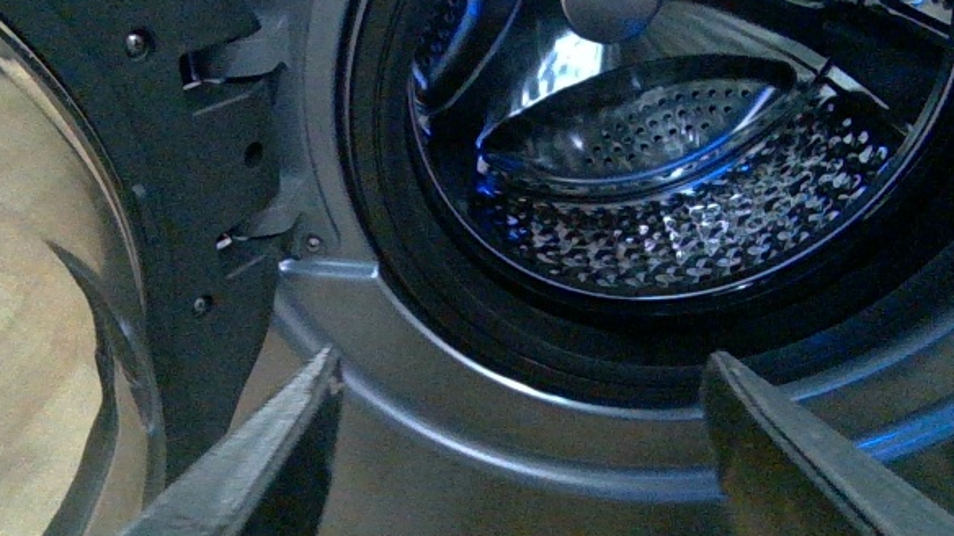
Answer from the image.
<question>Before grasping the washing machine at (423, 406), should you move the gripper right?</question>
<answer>No</answer>
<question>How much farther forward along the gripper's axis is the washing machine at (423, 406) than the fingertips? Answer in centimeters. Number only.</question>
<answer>23.5</answer>
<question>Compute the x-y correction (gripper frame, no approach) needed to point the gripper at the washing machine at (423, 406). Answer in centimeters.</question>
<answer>2.9 left / 23.1 down</answer>
